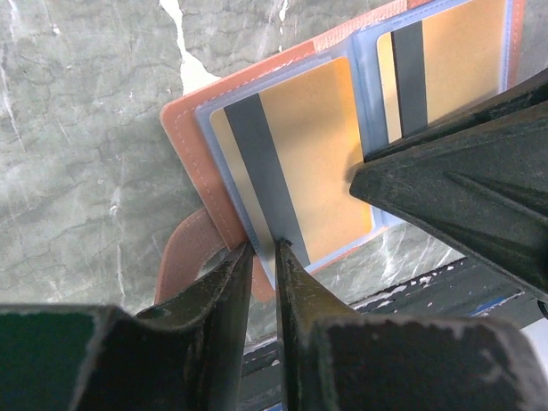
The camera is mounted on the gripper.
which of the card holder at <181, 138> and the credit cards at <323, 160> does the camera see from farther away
credit cards
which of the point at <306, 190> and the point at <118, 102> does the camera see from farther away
point at <306, 190>
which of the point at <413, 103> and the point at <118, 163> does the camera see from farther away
point at <413, 103>
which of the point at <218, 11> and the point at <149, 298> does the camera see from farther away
point at <149, 298>
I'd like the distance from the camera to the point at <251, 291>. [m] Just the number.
0.164
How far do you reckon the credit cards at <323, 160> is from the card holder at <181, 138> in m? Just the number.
0.056
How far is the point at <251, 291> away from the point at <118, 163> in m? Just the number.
0.083
